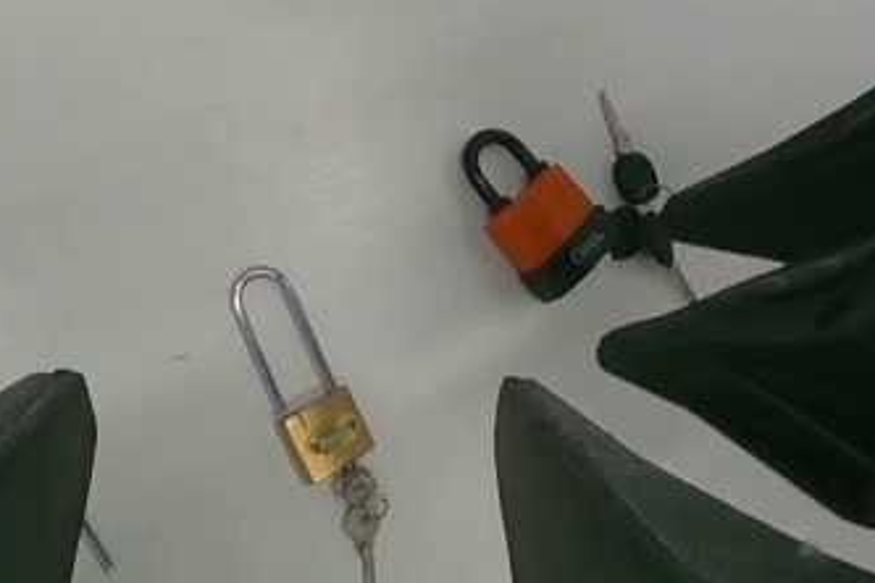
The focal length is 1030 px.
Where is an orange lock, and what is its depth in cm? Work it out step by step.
Location: (547, 229)
Edges: (464, 148), (587, 270)
Span in the image = sqrt((587 - 464)**2 + (270 - 148)**2) = 173 px
Real span ~ 7.1 cm
Distance from the camera = focal length * real span / span in the image = 1030 * 7.1 / 173 = 42.3 cm
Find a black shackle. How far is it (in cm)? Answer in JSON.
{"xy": [482, 137], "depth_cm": 43.0}
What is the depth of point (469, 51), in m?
0.444
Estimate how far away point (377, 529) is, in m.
0.387
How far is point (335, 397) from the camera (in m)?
0.381
